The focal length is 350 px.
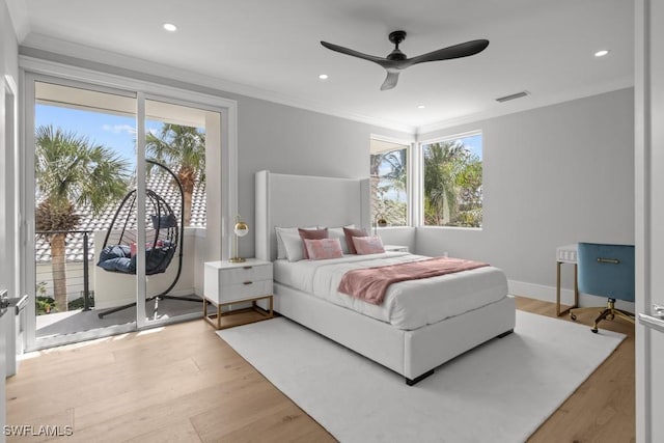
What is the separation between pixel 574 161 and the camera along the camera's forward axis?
434 cm

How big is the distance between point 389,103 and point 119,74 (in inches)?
126

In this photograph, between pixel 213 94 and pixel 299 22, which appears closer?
pixel 299 22

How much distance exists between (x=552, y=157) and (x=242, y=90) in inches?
158

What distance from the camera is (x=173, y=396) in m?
2.29

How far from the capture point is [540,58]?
134 inches

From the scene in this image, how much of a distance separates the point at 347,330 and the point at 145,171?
2572 millimetres

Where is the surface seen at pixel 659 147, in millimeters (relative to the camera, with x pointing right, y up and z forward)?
(812, 183, 870)

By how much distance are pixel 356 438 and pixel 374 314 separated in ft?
3.20

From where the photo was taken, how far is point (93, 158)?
3350mm

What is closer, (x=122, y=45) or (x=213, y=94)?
(x=122, y=45)

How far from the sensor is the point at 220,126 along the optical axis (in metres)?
4.11

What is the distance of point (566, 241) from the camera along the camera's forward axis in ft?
14.6

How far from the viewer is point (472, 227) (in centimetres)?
557

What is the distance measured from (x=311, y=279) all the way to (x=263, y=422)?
1581 millimetres

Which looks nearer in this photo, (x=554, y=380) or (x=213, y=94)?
(x=554, y=380)

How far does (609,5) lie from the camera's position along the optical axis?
2521 mm

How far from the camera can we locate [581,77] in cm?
386

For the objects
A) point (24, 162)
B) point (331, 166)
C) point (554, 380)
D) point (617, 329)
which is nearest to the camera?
point (554, 380)

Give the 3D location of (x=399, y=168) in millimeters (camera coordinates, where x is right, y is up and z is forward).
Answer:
(1222, 952, 6309)

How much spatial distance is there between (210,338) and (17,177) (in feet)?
6.67

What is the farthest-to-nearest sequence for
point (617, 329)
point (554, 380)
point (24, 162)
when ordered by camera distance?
1. point (617, 329)
2. point (24, 162)
3. point (554, 380)

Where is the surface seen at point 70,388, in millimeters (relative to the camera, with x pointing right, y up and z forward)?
(-1791, -1142, 2398)
